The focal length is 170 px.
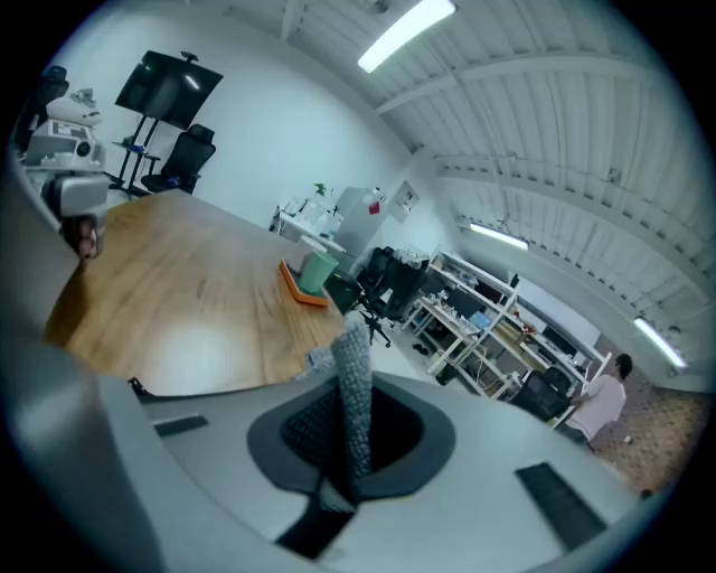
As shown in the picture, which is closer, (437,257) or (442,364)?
(442,364)

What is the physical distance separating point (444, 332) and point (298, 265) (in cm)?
390.4

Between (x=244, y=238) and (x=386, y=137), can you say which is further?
(x=386, y=137)

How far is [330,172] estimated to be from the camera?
2.216m

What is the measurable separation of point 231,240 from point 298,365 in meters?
0.423

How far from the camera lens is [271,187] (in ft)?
6.577

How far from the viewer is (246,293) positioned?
285 mm

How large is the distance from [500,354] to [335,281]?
10.870 ft

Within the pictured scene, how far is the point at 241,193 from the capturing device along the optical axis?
1.867m

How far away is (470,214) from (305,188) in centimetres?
345.5

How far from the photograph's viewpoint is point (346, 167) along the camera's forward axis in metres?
2.256

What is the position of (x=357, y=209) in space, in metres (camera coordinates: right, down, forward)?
(0.008, -1.038, 2.209)

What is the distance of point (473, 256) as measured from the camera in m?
3.896

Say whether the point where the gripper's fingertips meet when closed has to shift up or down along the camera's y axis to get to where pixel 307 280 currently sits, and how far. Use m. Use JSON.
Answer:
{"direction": "up", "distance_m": 0.065}

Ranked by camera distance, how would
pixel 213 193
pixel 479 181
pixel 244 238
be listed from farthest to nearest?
pixel 479 181, pixel 213 193, pixel 244 238

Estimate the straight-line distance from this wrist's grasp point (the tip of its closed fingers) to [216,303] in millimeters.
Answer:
237

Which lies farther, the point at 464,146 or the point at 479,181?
the point at 479,181

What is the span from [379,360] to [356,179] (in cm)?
264.1

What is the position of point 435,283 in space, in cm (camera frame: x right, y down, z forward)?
(176.9, -3.5, 358.6)

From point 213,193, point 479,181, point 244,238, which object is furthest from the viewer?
point 479,181

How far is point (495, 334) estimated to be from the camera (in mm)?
2456

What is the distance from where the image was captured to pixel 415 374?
2.064 m

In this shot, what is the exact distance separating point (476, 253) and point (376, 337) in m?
3.524

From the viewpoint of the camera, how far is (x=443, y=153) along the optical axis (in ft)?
7.411

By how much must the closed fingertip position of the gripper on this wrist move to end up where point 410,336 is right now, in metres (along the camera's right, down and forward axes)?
(1.071, 0.969, 3.116)

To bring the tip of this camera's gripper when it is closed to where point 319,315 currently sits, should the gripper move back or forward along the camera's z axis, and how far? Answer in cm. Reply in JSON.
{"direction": "forward", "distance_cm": 28.4}

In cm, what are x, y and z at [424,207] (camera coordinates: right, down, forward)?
(137.4, -157.7, 312.1)
